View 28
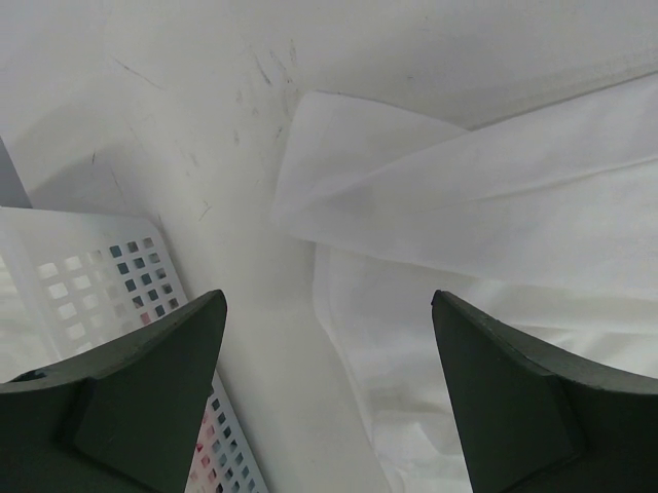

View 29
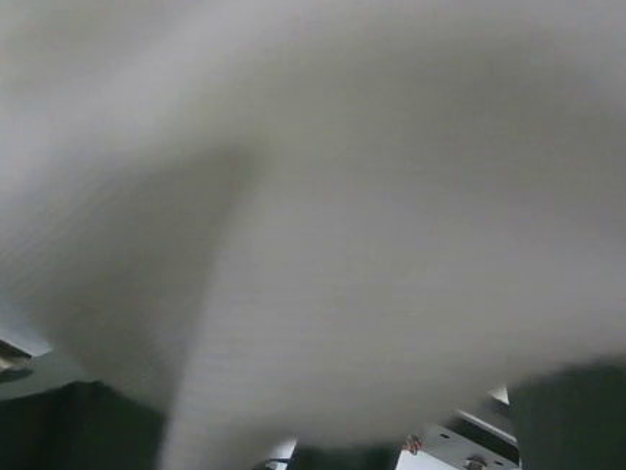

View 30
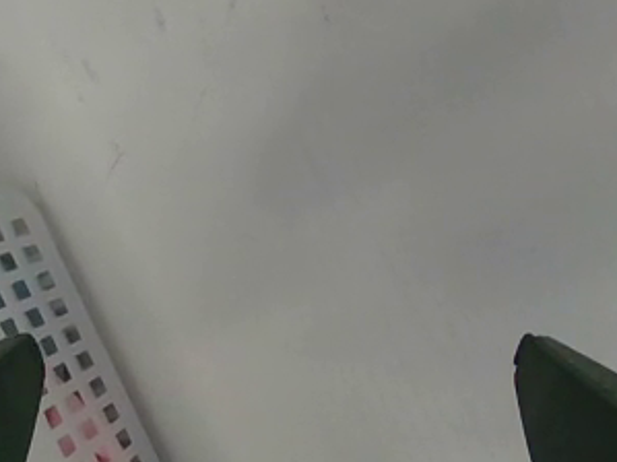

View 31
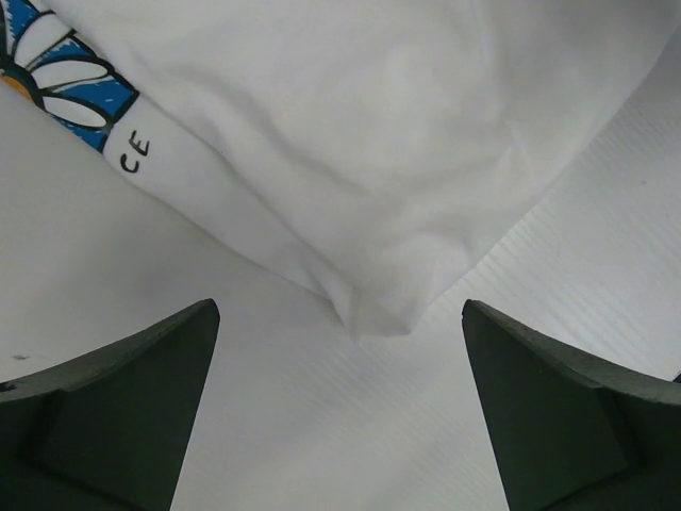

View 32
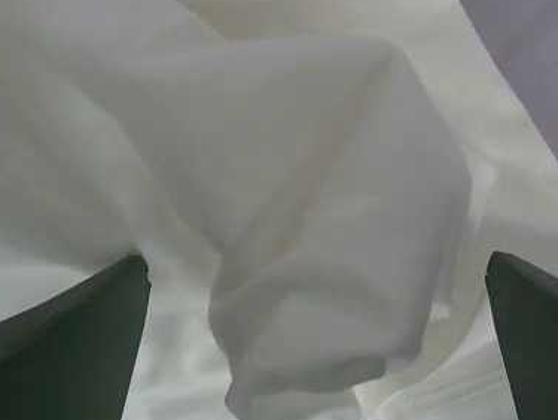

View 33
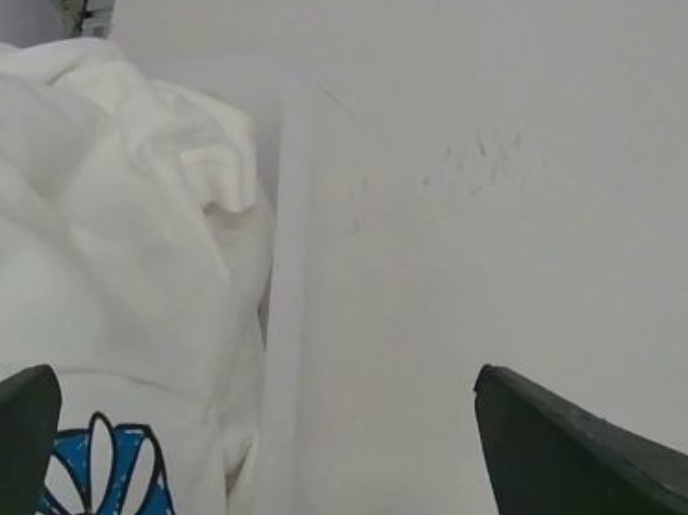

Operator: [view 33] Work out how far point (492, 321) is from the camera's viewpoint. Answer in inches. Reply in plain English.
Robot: Roughly 15.5 inches.
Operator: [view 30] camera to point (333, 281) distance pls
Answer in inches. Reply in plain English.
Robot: Depth: 9.9 inches.
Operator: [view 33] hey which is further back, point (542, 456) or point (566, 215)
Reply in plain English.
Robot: Point (566, 215), I'd say.
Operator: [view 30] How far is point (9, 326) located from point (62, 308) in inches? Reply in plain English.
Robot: Around 1.2 inches.
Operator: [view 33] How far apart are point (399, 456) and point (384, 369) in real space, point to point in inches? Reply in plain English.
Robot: Roughly 1.9 inches in a straight line.
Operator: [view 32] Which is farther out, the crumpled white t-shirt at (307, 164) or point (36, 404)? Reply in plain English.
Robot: The crumpled white t-shirt at (307, 164) lies farther out.
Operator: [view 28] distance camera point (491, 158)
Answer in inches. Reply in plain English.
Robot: It's about 6.2 inches away.
